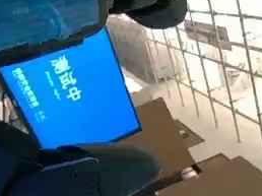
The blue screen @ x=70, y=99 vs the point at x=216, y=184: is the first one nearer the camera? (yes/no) Yes.
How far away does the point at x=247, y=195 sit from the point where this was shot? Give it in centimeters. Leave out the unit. 322.0
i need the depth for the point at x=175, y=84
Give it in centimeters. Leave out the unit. 627.2
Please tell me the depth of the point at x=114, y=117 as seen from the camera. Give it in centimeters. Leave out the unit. 137.8
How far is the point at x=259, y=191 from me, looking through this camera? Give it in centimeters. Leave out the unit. 323.6
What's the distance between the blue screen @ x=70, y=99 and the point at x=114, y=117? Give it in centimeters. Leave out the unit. 16.9
